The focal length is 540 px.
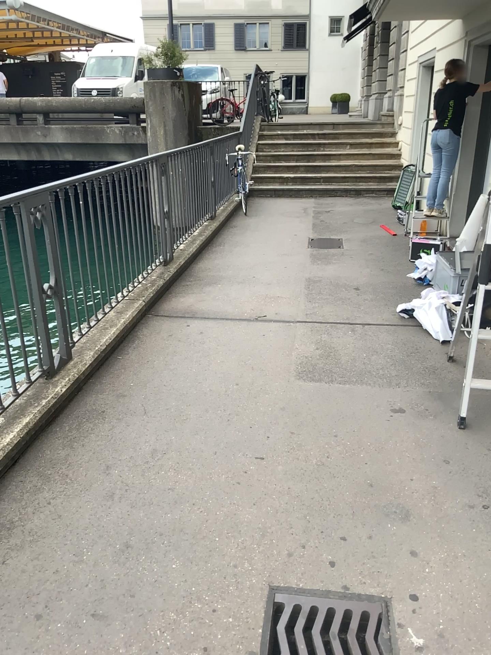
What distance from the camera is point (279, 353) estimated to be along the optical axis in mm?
3621

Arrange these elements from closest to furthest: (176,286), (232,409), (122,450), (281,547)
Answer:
(281,547) → (122,450) → (232,409) → (176,286)

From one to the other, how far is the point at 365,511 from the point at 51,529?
1251 mm

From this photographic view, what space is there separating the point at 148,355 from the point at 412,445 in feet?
5.82

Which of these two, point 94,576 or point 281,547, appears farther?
point 281,547

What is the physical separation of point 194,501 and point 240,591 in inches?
18.9

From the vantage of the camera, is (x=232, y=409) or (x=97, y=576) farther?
(x=232, y=409)

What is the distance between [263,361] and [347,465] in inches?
45.5

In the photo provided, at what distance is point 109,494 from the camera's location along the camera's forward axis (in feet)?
7.59

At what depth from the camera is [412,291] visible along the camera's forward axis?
476cm

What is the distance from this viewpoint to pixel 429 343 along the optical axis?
12.3 ft

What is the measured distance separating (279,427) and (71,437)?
1.04m

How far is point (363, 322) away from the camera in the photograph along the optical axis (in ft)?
13.5

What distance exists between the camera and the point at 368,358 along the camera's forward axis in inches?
139

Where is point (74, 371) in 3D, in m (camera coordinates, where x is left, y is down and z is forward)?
(0.97, 0.29, 3.11)

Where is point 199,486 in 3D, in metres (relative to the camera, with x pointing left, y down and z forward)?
(0.20, 0.72, 2.36)

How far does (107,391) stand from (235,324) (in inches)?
49.0

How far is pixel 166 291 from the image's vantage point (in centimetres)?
479

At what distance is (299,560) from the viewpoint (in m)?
2.00

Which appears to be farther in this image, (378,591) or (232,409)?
(232,409)

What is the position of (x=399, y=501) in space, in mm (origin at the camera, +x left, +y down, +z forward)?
(-643, 753, 2264)

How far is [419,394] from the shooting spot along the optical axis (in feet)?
10.1

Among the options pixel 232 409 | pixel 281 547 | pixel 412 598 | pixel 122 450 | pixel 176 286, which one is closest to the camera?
pixel 412 598
